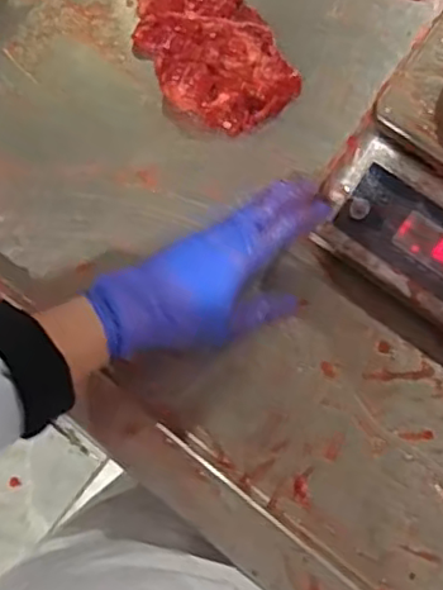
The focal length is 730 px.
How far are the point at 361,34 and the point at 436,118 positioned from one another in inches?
7.40

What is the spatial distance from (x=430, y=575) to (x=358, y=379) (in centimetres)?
14.5

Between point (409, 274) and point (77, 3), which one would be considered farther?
point (77, 3)

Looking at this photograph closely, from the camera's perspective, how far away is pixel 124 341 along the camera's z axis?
0.459 meters

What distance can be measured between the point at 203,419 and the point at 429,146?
0.859 feet

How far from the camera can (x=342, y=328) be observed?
58.7cm

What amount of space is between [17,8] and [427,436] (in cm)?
51.7

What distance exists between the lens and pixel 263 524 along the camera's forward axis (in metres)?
0.512

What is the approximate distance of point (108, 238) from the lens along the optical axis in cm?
59.8

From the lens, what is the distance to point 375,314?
591mm

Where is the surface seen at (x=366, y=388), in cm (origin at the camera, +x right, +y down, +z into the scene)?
(11.3, 7.2, 57.5)

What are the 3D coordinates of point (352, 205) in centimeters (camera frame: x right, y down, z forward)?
(10.1, -6.9, 55.2)

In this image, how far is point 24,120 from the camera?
0.629 metres

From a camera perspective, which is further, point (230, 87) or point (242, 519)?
point (230, 87)

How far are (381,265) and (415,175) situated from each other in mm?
77

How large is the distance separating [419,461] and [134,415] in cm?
21.8

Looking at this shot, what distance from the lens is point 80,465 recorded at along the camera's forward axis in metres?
1.386

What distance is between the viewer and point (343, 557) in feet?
1.793

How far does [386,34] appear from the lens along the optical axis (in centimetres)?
64.7

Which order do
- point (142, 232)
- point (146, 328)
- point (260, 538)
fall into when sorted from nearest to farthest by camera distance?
point (146, 328), point (260, 538), point (142, 232)

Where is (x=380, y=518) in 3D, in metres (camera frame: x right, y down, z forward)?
(0.118, 0.163, 0.554)

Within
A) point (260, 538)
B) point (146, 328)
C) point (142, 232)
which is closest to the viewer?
point (146, 328)

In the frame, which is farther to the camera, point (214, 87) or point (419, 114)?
point (214, 87)
